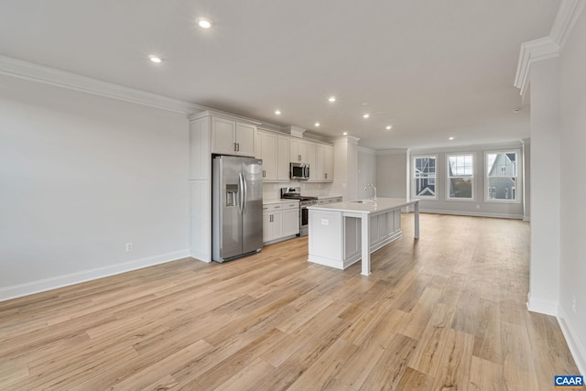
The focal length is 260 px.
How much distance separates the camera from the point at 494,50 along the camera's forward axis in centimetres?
266

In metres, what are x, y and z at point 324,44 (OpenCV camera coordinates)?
(0.31, -1.48, 2.52)

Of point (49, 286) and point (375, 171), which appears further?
point (375, 171)

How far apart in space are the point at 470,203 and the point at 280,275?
28.7ft

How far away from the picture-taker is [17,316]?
8.41 feet

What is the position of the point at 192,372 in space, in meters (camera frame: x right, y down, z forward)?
(-0.70, 1.23, 1.79)

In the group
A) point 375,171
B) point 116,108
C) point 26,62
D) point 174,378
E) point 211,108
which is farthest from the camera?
point 375,171

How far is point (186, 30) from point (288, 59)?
1.05m

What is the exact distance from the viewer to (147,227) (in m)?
4.01

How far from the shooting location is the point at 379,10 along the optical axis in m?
2.02

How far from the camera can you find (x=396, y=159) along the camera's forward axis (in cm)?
1051

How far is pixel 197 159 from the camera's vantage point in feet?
14.2

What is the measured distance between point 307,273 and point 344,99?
279 cm

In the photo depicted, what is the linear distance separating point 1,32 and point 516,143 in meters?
11.7

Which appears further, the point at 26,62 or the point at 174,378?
the point at 26,62

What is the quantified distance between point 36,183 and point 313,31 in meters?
3.57

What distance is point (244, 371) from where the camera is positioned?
1.79 metres

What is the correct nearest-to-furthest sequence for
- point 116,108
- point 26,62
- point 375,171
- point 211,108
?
1. point 26,62
2. point 116,108
3. point 211,108
4. point 375,171

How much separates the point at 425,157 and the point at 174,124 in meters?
9.28

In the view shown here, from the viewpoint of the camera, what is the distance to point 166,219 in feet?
13.9

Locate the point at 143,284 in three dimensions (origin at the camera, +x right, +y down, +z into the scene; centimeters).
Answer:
(-194, 115, 333)

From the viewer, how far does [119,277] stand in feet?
11.6
